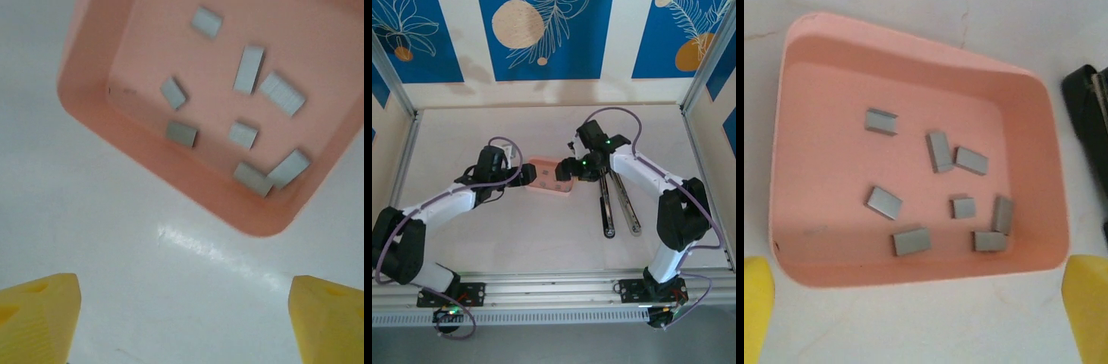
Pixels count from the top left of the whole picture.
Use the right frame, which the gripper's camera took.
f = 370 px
The arm's lateral step to align the jaws with the staples at (940, 151) is 1.6 centimetres to the right.
To point right at the tray at (921, 76), I need to shift 0.3 centimetres to the right and 0.0 centimetres up.
The remaining forward travel before the fingers are even with the tray at (921, 76) is 17.4 centimetres.
In the pointing direction, the distance still to close between the jaws and the staples at (940, 151) is 14.9 centimetres.
